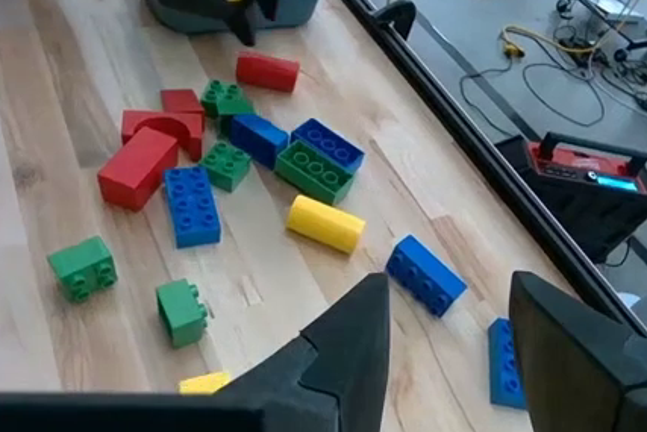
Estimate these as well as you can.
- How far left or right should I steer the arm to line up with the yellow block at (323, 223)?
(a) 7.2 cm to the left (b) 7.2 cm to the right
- a
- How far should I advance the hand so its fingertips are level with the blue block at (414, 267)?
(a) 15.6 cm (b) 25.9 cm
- b
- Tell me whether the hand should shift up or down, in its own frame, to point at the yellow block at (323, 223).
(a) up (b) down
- b
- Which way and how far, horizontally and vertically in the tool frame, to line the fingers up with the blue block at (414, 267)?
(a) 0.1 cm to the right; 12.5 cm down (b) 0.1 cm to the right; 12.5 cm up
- a
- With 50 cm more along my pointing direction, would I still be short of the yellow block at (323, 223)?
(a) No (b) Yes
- a
